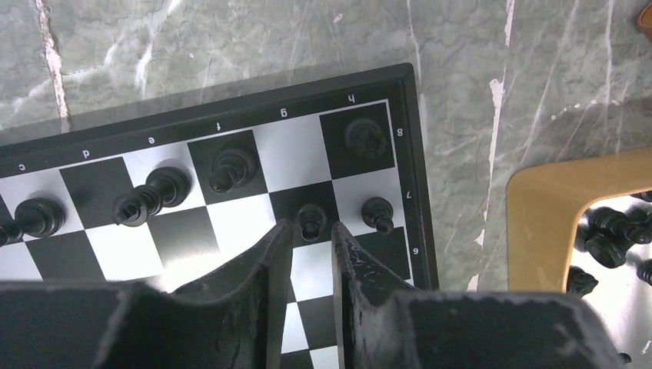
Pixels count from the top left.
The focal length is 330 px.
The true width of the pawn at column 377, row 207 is 1.5 cm.
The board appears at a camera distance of 15.7 cm.
